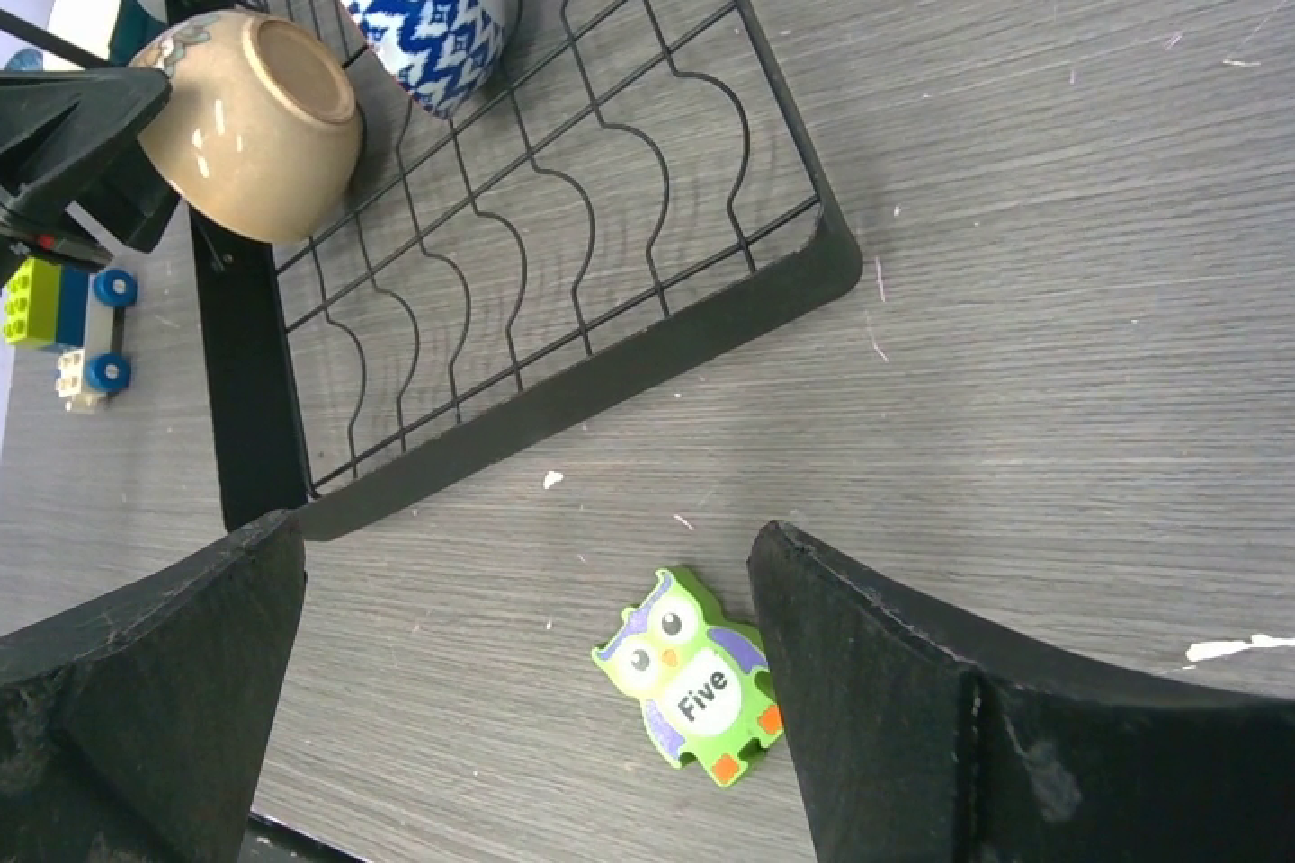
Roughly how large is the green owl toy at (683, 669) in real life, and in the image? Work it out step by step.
Physical size ≈ 6.7 cm
Edge pixels: (623, 616), (769, 746)
Apparent size = √((769 - 623)² + (746 - 616)²) = 195 px
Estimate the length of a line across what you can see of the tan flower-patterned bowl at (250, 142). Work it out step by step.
Physical size ≈ 10.1 cm
Edge pixels: (178, 190), (322, 46)
Apparent size = √((322 - 178)² + (190 - 46)²) = 204 px
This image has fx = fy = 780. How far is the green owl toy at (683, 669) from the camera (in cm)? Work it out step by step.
Depth = focal length · physical size / apparent size = 780 · 6.7 / 195 = 26.8 cm
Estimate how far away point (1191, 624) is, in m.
0.215
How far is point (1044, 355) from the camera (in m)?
0.243
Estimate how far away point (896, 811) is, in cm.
8.9
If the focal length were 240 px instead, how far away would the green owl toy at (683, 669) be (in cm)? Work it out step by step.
Depth = focal length · physical size / apparent size = 240 · 6.7 / 195 = 8.2 cm
